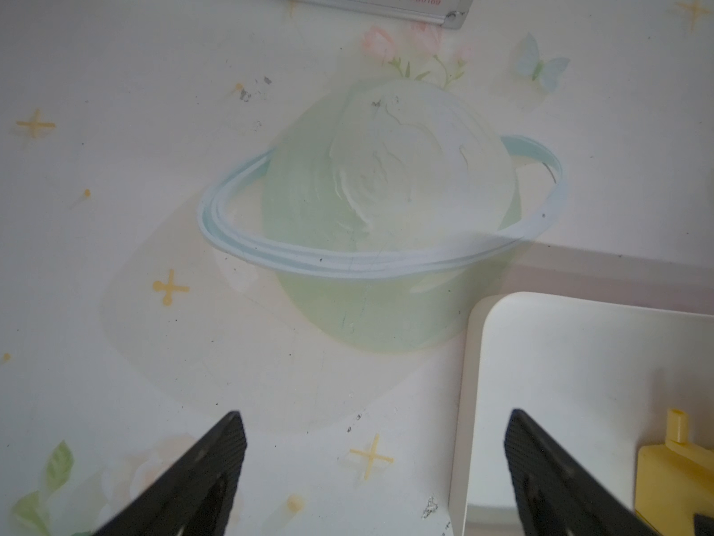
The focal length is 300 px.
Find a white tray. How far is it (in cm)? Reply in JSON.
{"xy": [595, 365], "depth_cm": 23.7}
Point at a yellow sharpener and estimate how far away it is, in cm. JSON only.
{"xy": [705, 477], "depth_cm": 20.4}
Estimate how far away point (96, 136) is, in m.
0.209
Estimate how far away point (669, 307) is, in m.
0.246
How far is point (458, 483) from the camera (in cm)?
21.1
